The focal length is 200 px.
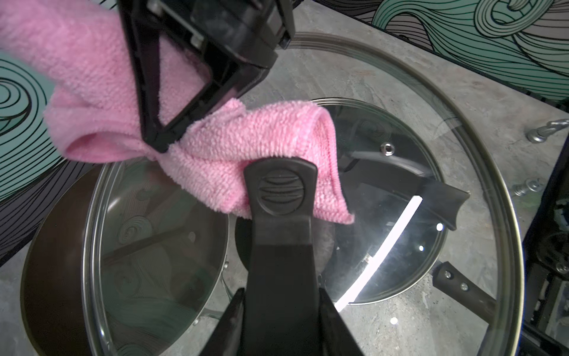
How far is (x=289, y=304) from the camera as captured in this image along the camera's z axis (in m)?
0.079

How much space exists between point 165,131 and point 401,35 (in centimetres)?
69.5

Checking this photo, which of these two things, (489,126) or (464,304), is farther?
(489,126)

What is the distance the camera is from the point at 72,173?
0.427m

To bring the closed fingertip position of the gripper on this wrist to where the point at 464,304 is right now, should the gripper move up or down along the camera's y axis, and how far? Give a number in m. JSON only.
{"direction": "down", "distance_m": 0.076}

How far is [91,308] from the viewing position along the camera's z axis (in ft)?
0.489

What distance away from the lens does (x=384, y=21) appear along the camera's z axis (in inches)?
22.05

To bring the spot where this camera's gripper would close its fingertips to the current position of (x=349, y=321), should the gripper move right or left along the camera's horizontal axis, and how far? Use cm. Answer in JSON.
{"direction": "right", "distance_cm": 10.6}

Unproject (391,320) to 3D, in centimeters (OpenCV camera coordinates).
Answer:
(16.9, 20.1, 30.5)

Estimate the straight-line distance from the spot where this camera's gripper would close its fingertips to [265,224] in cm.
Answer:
3.2

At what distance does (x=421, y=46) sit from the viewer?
542mm

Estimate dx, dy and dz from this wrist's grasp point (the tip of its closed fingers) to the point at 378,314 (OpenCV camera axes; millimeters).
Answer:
(151, 144, 213)

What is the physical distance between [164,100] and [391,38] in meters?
0.633

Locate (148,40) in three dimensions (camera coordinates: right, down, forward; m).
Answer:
(-0.064, -0.064, 0.096)

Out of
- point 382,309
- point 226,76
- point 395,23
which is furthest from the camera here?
point 395,23

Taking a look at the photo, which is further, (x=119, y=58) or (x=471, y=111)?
(x=471, y=111)

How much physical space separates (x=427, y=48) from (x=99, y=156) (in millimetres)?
731

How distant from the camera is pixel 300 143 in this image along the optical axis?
0.091 m

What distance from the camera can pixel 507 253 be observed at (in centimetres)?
13.6

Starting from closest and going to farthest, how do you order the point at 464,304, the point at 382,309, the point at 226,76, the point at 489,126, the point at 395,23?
1. the point at 226,76
2. the point at 464,304
3. the point at 382,309
4. the point at 489,126
5. the point at 395,23

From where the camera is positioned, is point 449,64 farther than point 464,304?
Yes

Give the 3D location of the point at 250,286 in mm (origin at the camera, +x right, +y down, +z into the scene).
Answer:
(-13, 41, 83)

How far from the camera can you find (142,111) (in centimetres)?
10.8

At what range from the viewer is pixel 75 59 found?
9.3 cm

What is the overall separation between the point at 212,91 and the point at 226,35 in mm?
31

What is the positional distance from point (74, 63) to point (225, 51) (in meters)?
0.078

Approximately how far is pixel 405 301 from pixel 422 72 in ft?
1.573
